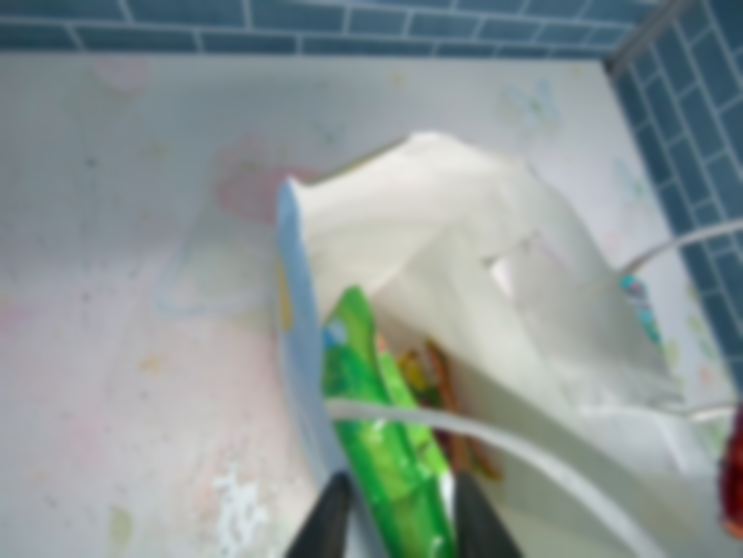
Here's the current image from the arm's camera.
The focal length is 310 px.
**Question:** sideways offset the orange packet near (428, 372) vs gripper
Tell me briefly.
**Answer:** Close to 2.9cm to the right.

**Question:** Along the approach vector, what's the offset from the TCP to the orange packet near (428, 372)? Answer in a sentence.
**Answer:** The orange packet near (428, 372) is 19.3cm ahead.

